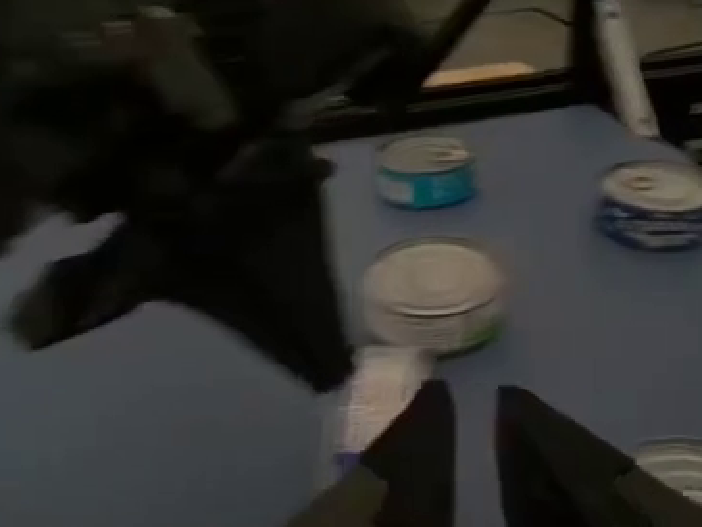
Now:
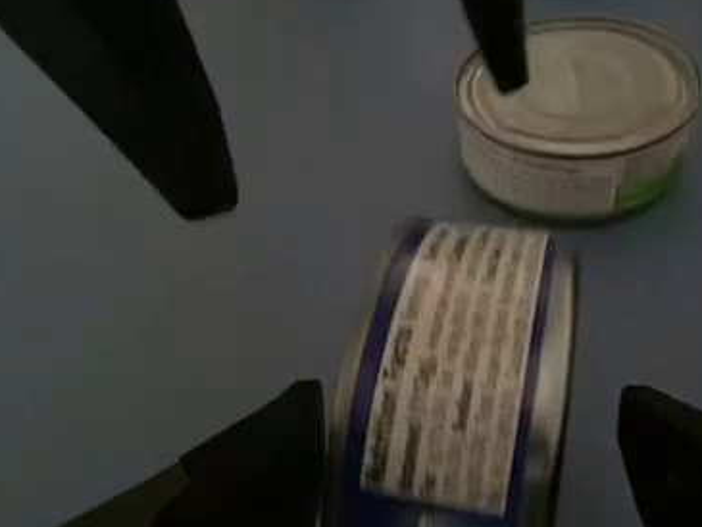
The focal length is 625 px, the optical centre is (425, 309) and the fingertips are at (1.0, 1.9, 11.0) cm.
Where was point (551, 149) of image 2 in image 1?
[419, 313]
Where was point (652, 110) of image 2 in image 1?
[477, 289]
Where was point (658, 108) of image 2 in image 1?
[480, 288]
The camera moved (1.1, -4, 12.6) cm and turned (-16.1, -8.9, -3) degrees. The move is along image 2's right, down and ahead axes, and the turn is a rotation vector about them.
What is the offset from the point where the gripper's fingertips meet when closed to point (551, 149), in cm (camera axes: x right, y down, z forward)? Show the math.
In image 1: (419, 313)
Lens distortion: small
Without the rotation = (419, 313) rotated by (16.1, 8.9, 3) degrees = (524, 134)
Disparity in x = 524 - 551 = -27 px
Pixels from centre = 524 - 425 = 99 px
Depth = (focal length × move right - pixels from centre × move ahead) / disparity = (625 × 1.1 - 99 × 12.6) / (-27) = (687.5 - 1247.4) / (-27) = -559.9 / (-27) = 20.7 cm
Right of the camera = (x - centre x) × depth / focal length = (551 - 425) × 20.7 / 625 = 4.2 cm
Down from the camera = (y - centre y) × depth / focal length = (149 - 309) × 20.7 / 625 = -5.3 cm
From the fingertips = (right, down, depth) - fingertips = (4.2, -5.3, 20.7) - (1.0, 1.9, 11.0) = (3.2, -7.2, 9.7) cm
Between the fingers? no
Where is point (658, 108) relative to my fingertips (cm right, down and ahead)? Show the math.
In image 1: (480, 288)
Lens distortion: small
Without the rotation = (480, 288) rotated by (16.1, 8.9, 3) degrees = (592, 108)
Disparity in x = 592 - 658 = -66 px
Pixels from centre = 592 - 425 = 167 px
Depth = (focal length × move right - pixels from centre × move ahead) / disparity = (625 × 1.1 - 167 × 12.6) / (-66) = (687.5 - 2104.2) / (-66) = -1416.7 / (-66) = 21.5 cm
Right of the camera = (x - centre x) × depth / focal length = (658 - 425) × 21.5 / 625 = 8.0 cm
Down from the camera = (y - centre y) × depth / focal length = (108 - 309) × 21.5 / 625 = -6.9 cm
From the fingertips = (right, down, depth) - fingertips = (8.0, -6.9, 21.5) - (1.0, 1.9, 11.0) = (7.0, -8.8, 10.5) cm
Between the fingers? no
